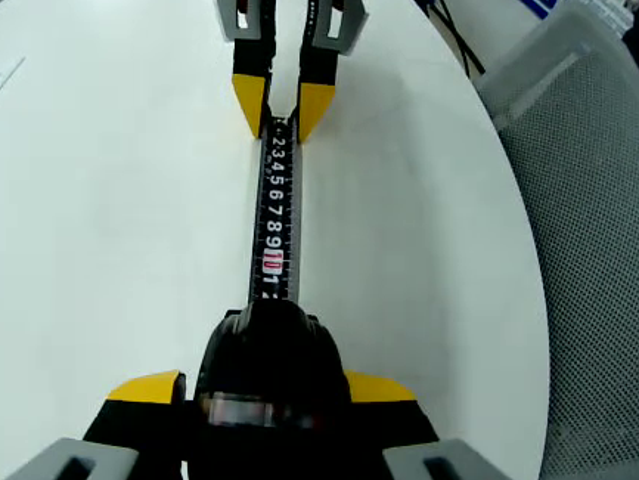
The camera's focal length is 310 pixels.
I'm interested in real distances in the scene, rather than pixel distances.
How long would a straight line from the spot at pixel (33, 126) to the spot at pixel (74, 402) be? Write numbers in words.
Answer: twenty-four centimetres
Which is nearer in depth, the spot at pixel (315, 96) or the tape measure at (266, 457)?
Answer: the tape measure at (266, 457)
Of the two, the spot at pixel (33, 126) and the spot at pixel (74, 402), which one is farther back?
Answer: the spot at pixel (33, 126)
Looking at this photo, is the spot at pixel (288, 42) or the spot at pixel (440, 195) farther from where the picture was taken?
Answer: the spot at pixel (288, 42)
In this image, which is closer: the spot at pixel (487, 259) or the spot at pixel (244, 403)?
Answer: the spot at pixel (244, 403)
